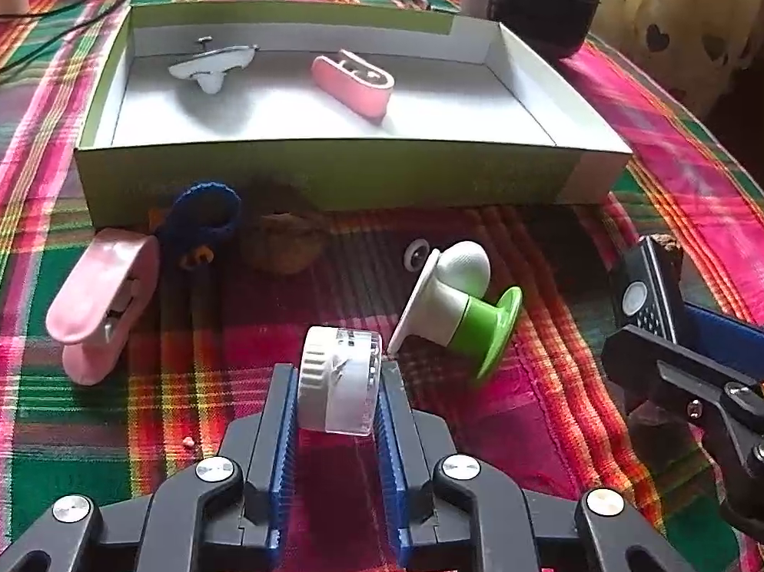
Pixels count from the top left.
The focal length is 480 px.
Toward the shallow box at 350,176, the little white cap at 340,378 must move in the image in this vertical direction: up.
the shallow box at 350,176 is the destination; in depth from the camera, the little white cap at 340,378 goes farther
